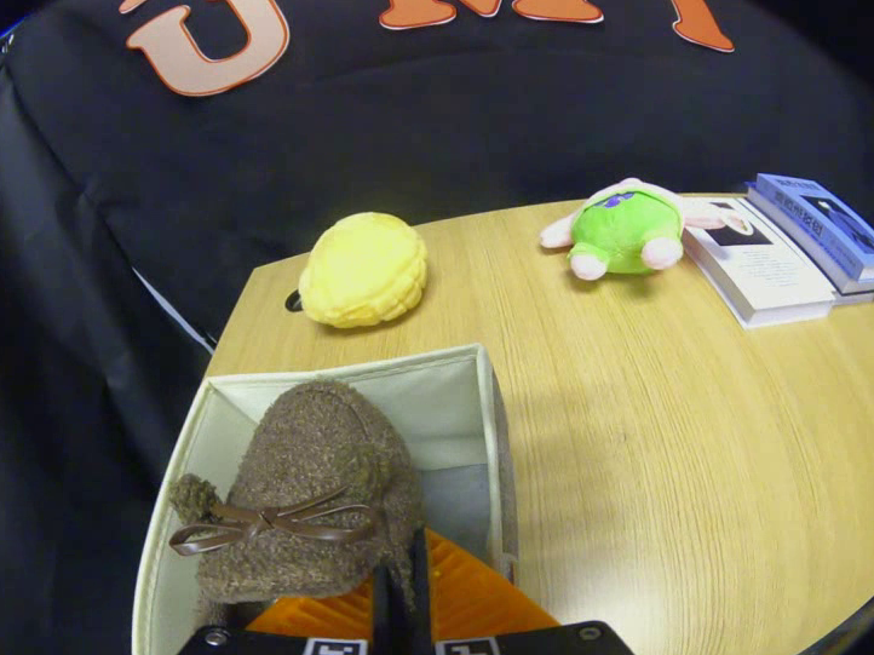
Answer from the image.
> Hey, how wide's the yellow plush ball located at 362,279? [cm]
Maybe 13.8 cm.
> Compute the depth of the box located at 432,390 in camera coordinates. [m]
The camera is 0.220 m from the box located at 432,390.
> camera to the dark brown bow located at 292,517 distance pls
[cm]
Close to 12.3 cm.
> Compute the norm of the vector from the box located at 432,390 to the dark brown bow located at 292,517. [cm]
12.0 cm
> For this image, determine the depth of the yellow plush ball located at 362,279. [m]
The camera is 0.412 m from the yellow plush ball located at 362,279.
